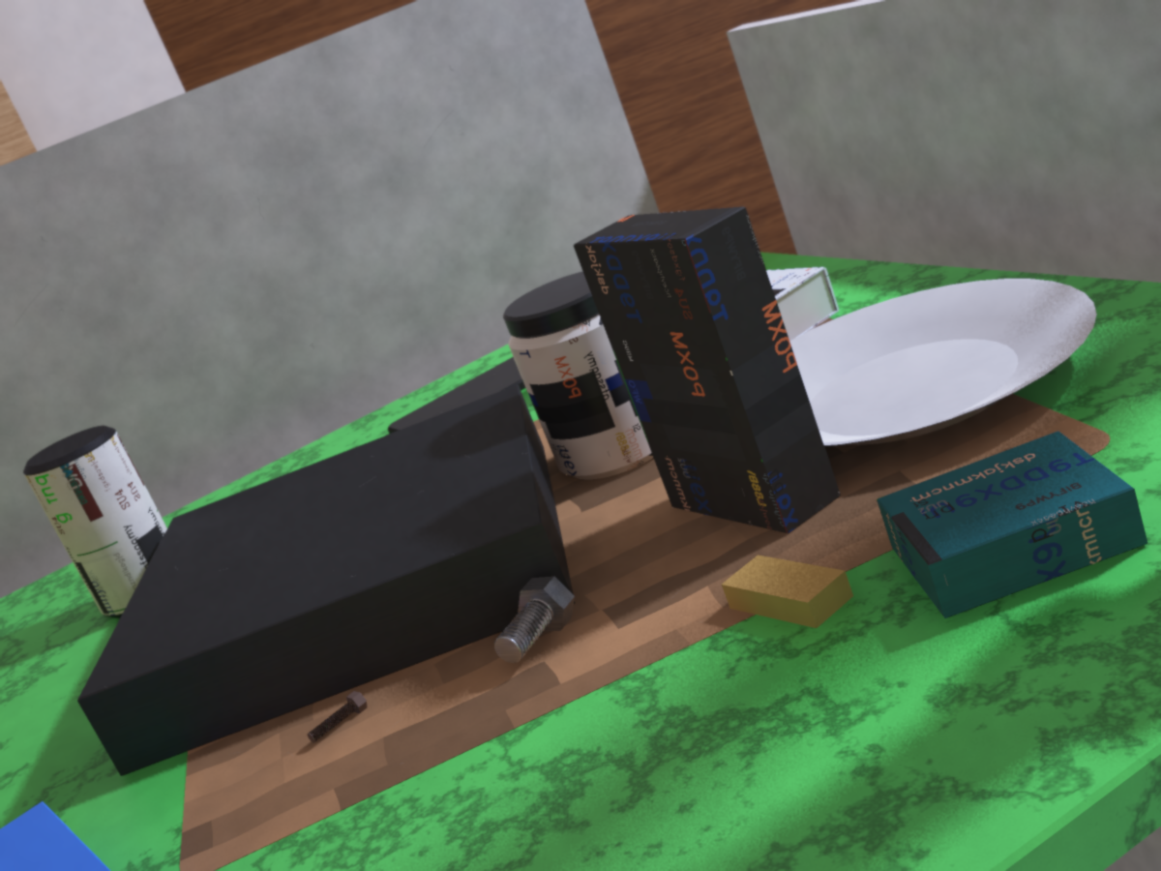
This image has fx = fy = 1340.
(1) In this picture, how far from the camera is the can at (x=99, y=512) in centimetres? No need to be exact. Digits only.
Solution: 91
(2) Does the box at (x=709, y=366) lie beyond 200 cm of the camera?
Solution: no
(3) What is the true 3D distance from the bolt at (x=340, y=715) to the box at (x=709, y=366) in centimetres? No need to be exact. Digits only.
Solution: 25
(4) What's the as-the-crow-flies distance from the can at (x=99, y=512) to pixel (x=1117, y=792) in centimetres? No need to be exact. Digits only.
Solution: 69
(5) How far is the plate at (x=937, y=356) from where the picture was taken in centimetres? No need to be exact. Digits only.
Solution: 82
